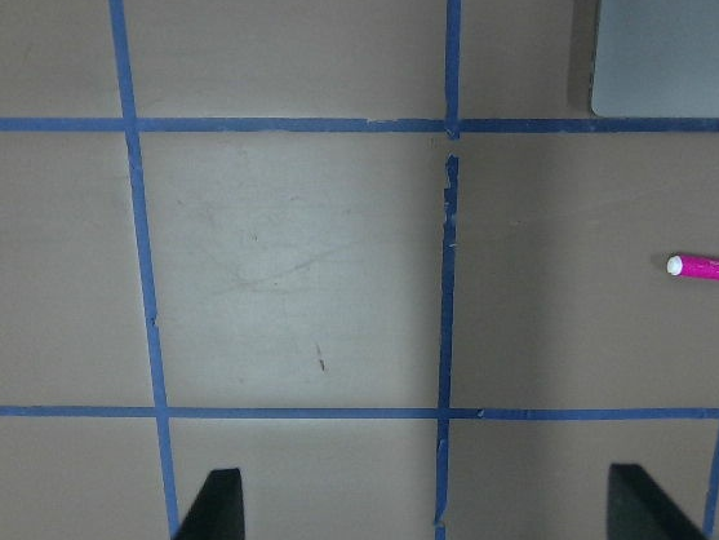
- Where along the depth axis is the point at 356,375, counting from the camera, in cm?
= 50.5
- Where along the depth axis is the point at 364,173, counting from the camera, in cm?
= 45.6
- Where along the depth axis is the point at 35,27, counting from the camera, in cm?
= 43.2
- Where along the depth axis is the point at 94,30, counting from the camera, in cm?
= 43.2
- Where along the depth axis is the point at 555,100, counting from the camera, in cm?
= 43.6
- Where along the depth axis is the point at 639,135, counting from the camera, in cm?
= 44.2
